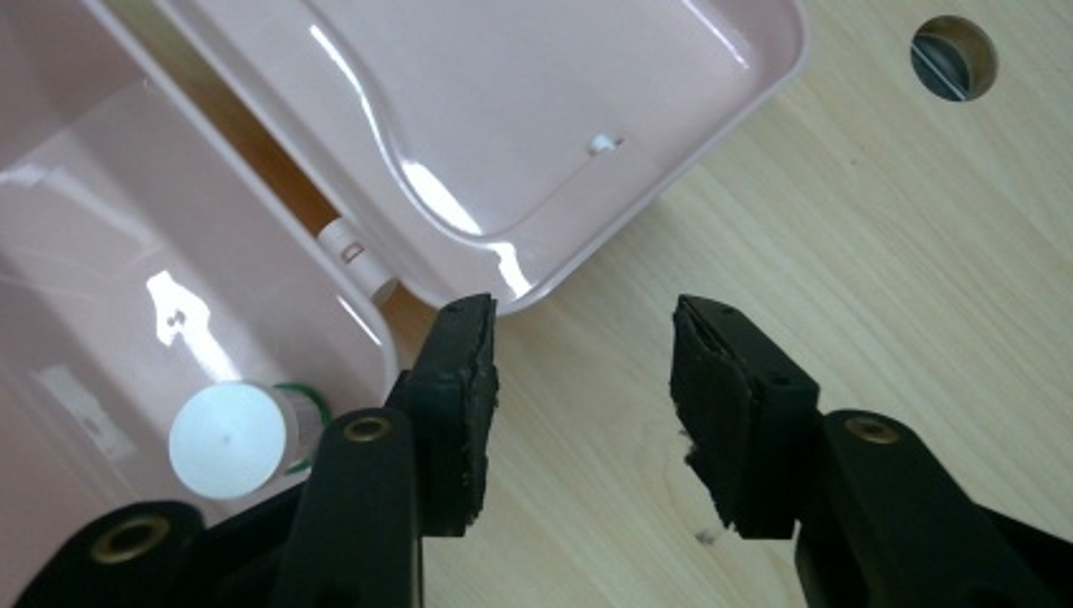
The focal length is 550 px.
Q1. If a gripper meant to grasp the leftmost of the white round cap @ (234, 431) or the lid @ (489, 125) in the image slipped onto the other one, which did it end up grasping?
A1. the lid

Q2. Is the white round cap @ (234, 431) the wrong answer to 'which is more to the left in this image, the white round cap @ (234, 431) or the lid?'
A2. no

